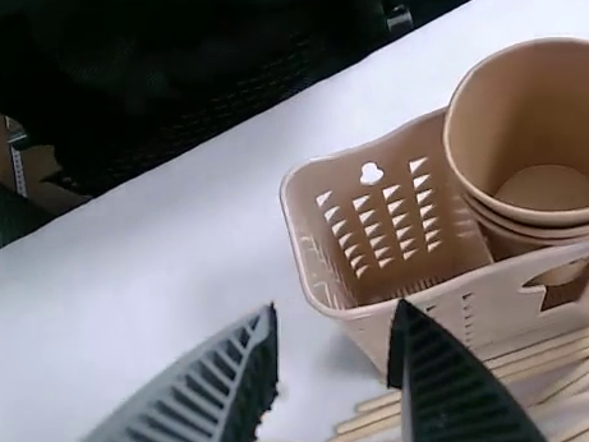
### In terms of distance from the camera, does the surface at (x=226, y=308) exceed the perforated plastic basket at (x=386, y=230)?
Yes.

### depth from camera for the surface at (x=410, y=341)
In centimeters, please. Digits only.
12.3

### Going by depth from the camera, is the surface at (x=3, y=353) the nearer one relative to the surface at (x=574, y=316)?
No.

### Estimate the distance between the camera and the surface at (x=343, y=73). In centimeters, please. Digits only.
42.6

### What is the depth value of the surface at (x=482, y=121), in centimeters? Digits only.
23.6

